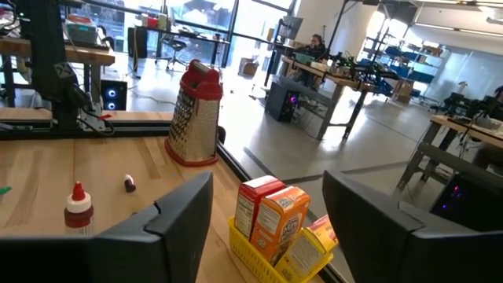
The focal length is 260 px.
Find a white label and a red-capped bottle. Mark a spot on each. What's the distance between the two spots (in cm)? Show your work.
White label: at (245, 207), depth ~ 40.8 cm
Red-capped bottle: at (79, 211), depth ~ 33.7 cm
Gap across the image ~ 21.9 cm
Depth gap = 40.8 - 33.7 = 7.1 cm
Straight-line distance = sqrt(gap across the image**2 + depth gap**2) = sqrt(21.9**2 + 7.1**2) = 23.0 cm
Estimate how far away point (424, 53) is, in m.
4.643
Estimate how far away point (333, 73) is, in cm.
335.0
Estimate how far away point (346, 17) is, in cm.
425.7
